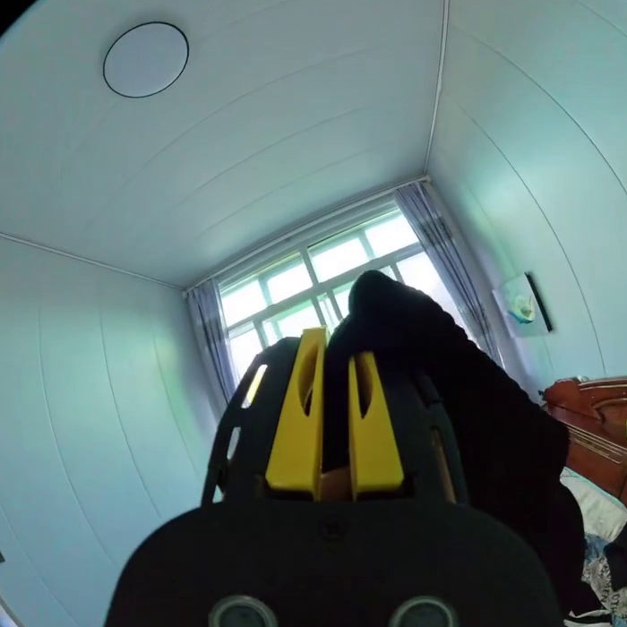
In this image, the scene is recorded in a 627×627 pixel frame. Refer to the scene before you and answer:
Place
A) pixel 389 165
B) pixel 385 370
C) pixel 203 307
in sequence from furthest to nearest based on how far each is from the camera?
pixel 203 307 → pixel 389 165 → pixel 385 370

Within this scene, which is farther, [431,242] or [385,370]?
[431,242]

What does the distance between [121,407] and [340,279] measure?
6.540 ft

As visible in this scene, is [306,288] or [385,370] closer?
[385,370]

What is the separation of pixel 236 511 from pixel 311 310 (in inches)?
86.69

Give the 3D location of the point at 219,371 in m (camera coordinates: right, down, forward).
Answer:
(-0.943, 0.557, 2.387)

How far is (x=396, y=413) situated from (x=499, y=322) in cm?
198.2

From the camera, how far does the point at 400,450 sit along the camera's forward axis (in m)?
0.061

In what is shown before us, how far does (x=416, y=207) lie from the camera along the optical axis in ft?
6.121

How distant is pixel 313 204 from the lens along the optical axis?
206.8 centimetres

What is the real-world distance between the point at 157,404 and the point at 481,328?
2559 mm

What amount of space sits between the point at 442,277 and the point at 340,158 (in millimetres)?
1148

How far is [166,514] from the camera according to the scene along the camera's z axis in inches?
48.17

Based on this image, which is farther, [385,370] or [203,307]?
[203,307]

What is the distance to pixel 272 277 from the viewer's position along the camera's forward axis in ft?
8.080

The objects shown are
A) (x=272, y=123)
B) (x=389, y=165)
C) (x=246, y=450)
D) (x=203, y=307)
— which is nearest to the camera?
(x=246, y=450)

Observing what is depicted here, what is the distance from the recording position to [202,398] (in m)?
2.183

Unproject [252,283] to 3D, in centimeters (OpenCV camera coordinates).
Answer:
(-63.0, -31.1, 255.2)

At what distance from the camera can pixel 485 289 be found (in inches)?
63.24

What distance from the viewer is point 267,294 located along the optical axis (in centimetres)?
245.9

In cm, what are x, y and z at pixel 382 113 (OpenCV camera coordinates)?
(39.0, -126.0, 126.1)

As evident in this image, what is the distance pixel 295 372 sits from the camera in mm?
93

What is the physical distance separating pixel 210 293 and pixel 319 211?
1.388 meters
